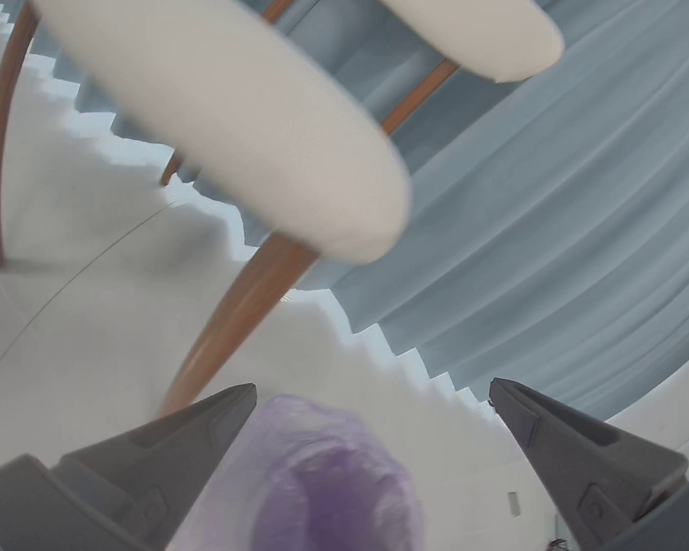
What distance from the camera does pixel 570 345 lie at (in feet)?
2.49

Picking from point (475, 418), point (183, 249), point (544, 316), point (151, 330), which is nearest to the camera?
point (151, 330)

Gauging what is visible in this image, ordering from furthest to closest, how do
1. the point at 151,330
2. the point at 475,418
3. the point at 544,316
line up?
the point at 475,418 → the point at 544,316 → the point at 151,330

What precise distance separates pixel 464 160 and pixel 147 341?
2.233ft

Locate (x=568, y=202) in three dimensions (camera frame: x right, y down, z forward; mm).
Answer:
(557, -178, 471)

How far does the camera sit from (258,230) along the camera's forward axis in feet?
2.02

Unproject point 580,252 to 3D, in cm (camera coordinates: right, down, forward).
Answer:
(69.4, -6.0, 55.6)

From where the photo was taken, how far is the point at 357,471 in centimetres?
24.6

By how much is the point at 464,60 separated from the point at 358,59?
0.781 ft

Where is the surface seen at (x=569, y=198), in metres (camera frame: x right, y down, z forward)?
(0.561, -0.190, 0.468)

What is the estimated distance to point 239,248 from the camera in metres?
0.63

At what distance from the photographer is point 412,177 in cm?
45.4

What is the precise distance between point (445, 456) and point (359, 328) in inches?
20.99

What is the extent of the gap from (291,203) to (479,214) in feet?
1.76

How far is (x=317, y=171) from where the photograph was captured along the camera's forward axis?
8.3 cm

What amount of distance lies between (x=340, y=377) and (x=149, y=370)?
1.407ft

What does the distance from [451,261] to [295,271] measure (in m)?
0.50

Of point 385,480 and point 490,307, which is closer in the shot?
point 385,480

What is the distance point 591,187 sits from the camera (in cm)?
42.9

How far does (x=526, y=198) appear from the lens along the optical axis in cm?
43.6

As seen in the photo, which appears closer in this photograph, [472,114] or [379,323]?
[472,114]

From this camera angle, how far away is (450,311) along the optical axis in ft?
2.18

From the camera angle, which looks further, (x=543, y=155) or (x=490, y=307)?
(x=490, y=307)
